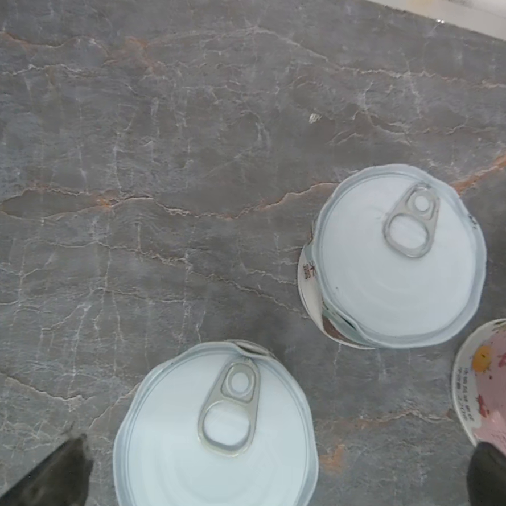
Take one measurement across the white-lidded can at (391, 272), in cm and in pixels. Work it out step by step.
Actual size ≈ 7.4 cm
Edges: (391, 165), (391, 347)
Size in the image = 347 - 165 = 182 px
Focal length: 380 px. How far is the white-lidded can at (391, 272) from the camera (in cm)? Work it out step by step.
Depth = focal length * actual size / size in the image = 380 * 7.4 / 182 = 15.5 cm
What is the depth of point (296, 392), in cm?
14.7
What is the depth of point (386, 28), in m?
0.262
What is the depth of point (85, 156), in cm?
22.7
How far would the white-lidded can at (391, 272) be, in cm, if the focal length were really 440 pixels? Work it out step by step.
Depth = focal length * actual size / size in the image = 440 * 7.4 / 182 = 17.9 cm
